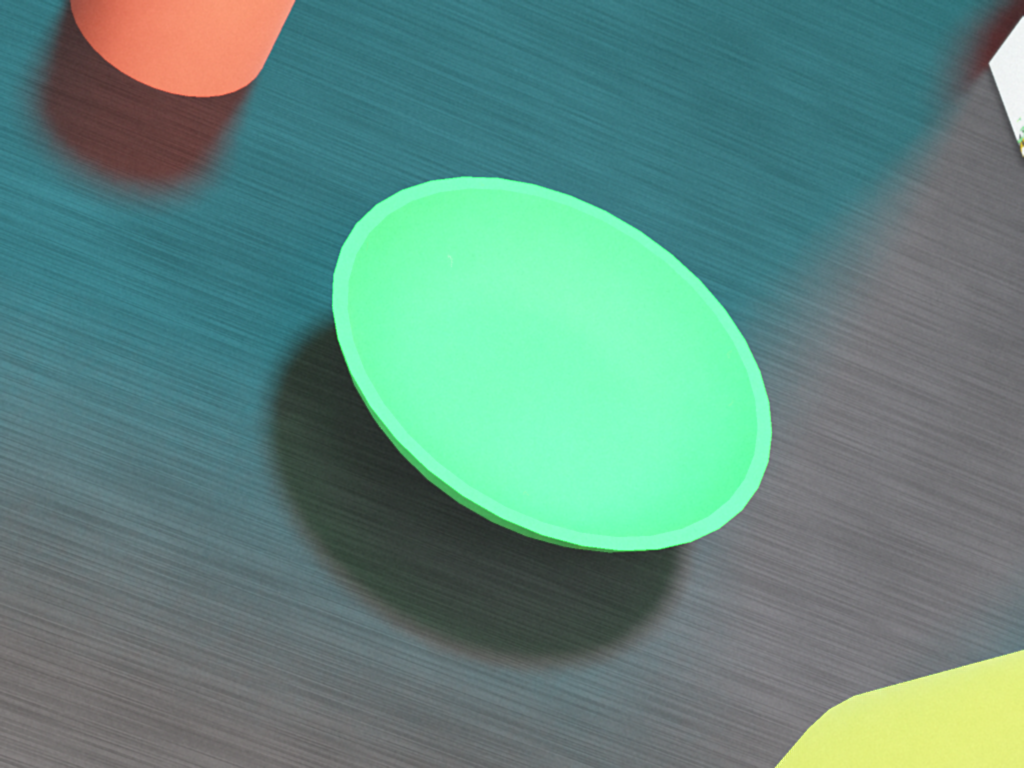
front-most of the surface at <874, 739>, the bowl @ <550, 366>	The surface at <874, 739>
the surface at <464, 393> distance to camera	56.4 cm
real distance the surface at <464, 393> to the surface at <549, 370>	2.2 cm
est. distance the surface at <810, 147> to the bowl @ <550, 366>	12.1 cm
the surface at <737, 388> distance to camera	57.9 cm
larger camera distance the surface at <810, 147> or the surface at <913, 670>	The surface at <810, 147>
